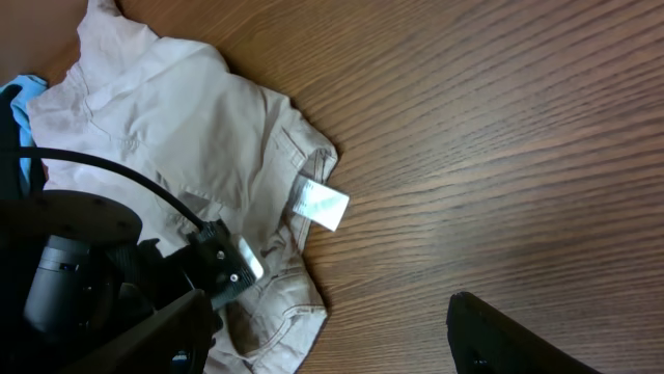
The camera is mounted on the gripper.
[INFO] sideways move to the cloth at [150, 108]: Left: 9 in.
